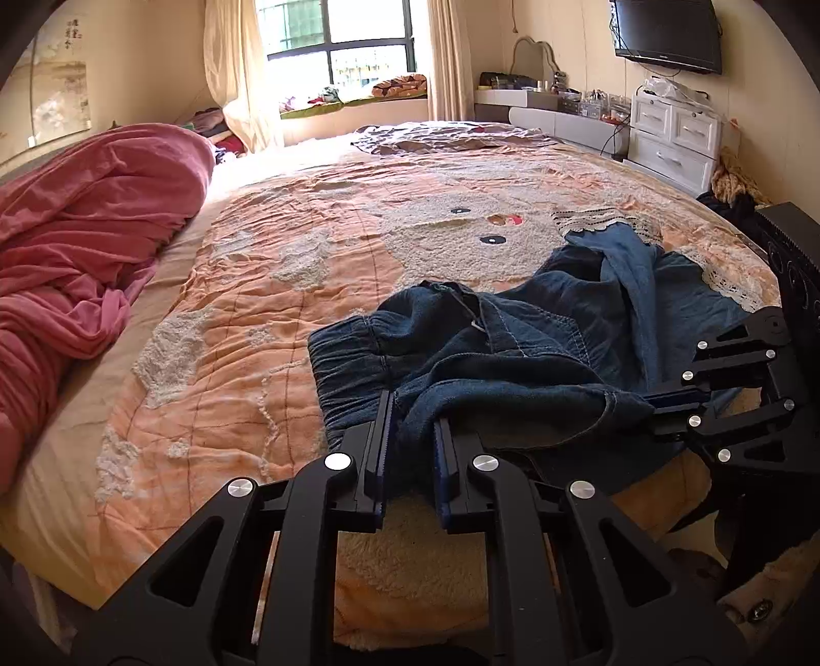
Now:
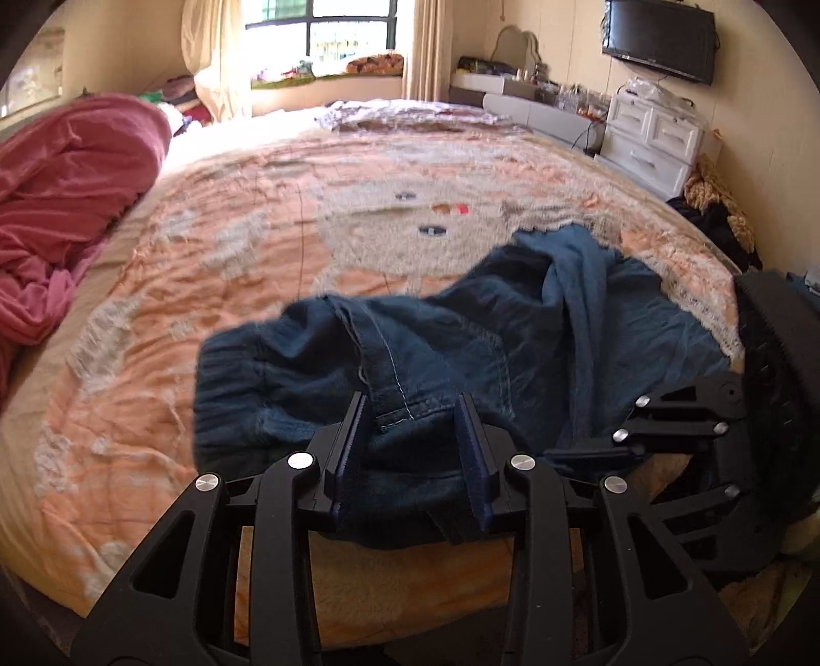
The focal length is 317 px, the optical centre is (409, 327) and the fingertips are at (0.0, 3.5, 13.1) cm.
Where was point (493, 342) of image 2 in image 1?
[568, 324]
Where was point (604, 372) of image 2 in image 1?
[664, 351]
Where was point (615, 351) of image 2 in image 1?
[671, 334]
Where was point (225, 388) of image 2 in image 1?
[349, 381]
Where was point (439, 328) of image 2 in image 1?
[522, 314]
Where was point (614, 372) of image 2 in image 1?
[673, 353]
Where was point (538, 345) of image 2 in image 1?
[607, 323]
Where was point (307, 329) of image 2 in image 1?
[412, 316]
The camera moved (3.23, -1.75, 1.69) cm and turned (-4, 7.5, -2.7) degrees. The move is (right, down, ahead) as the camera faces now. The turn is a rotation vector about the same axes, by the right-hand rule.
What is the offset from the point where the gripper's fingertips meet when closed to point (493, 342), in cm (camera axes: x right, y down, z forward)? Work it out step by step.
Same point in image 1: (568, 324)
Lens distortion: too large to triangulate
Estimated depth ≈ 19.0 cm
Right of the camera ≈ 5.2 cm
Down from the camera ≈ 1.0 cm
From the fingertips = (right, down, depth) - fingertips = (5.2, 1.0, 19.0) - (0.0, 3.5, 13.1) = (5.2, -2.5, 5.9) cm
If I closed now, would that point be between the fingertips? no
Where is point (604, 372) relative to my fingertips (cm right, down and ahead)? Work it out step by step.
Same point in image 1: (664, 351)
Lens distortion: too large to triangulate
Estimated depth ≈ 20.0 cm
Right of the camera ≈ 14.4 cm
Down from the camera ≈ 3.3 cm
From the fingertips = (right, down, depth) - fingertips = (14.4, 3.3, 20.0) - (0.0, 3.5, 13.1) = (14.4, -0.2, 6.9) cm
If I closed now, would that point be between the fingertips? no
